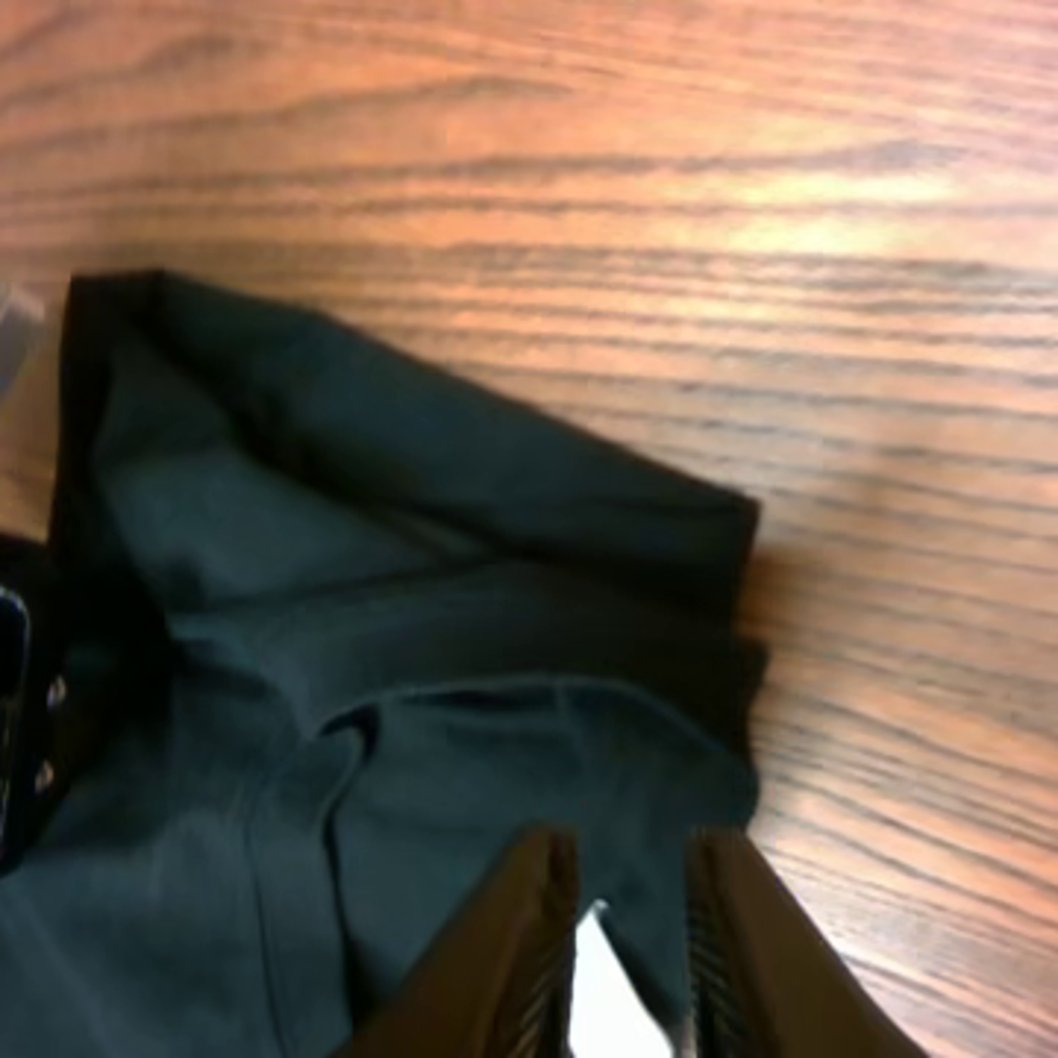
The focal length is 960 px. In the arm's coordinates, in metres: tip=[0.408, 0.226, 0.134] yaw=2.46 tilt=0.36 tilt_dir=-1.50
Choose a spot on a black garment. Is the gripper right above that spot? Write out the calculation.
Black garment: at (404, 589)
Going straight down, the gripper lands at: (777, 579)
Offset right in the image ≈ -0.083 m
Offset up in the image ≈ -0.001 m
Image right, in the arm's axes = (cos(yaw), sin(yaw)) = (cos(2.46), sin(2.46)) = (-0.777, 0.630)
Image up, in the arm's axes = (-sin(yaw), cos(yaw)) = (-0.630, -0.777)
Move = offset right * image right + offset up * image up = -0.083 * (-0.777, 0.630) + (-0.001) * (-0.630, -0.777) = (0.065, -0.052) m
New position = tip + move = (0.408, 0.226) + (0.065, -0.052) = (0.473, 0.174) m
Length of the move = sqrt(0.065^2 + (-0.052)^2) = 0.083 m
Lined up (within 0.02 m)? 0.083 >= 0.02, so no
